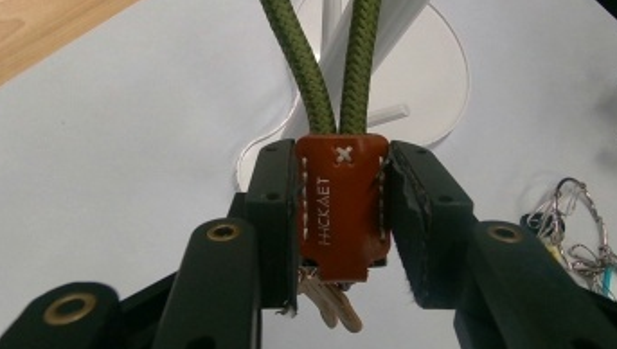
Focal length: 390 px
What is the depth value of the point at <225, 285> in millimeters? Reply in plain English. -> The point at <225, 285> sits about 62mm away.
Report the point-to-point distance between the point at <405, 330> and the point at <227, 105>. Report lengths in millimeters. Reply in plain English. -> About 211mm, straight-line.
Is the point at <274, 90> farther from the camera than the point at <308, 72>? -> Yep.
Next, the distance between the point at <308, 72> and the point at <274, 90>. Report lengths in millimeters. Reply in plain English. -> Roughly 214mm.
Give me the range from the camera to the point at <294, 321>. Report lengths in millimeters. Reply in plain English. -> The camera is 261mm from the point at <294, 321>.
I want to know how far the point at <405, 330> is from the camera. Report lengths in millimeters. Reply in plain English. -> Close to 280mm.
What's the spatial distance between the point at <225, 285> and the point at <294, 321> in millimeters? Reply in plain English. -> They're about 215mm apart.
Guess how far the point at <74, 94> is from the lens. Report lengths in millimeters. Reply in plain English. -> That's 266mm.
